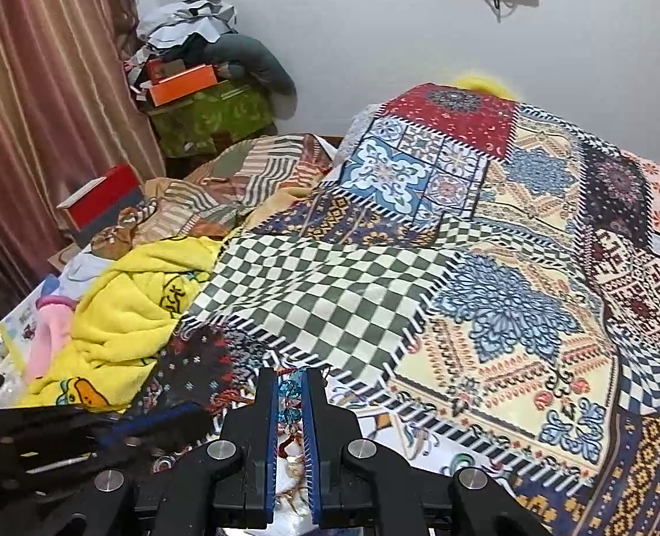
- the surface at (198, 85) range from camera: 1272 millimetres
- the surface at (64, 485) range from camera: 90 millimetres
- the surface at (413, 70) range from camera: 1250 millimetres
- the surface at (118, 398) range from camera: 358 millimetres
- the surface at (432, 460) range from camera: 203 millimetres
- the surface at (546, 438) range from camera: 180 millimetres
